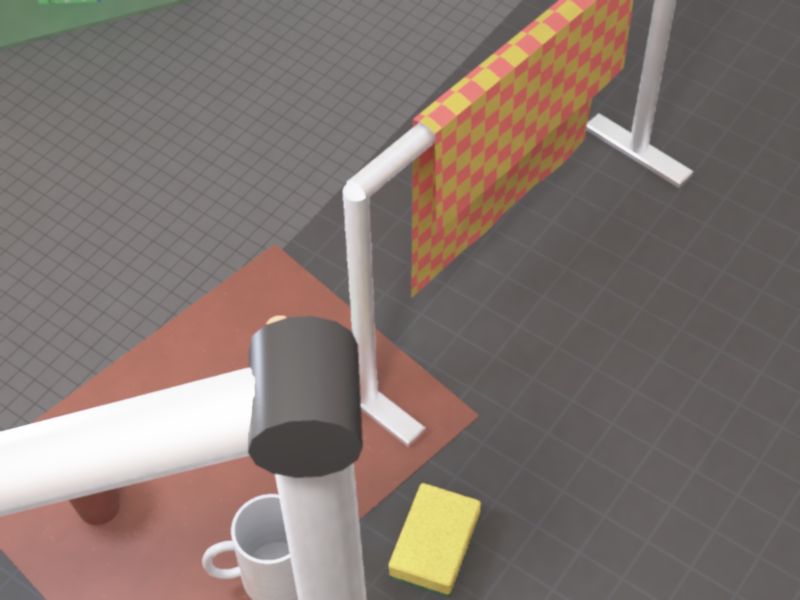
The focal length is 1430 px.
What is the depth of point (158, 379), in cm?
174.4
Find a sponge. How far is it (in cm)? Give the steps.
Location: (434, 540)
Opposite edges: (417, 586), (451, 492)
Apparent size = √((451 - 417)² + (586 - 492)²) = 100 px
Real size ≈ 11.3 cm
Distance = focal length × real size / apparent size = 1430 × 11.3 / 100 = 161.6 cm
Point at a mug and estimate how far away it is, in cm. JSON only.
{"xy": [260, 543], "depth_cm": 159.8}
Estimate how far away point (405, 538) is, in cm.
158.1
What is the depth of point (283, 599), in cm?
155.2
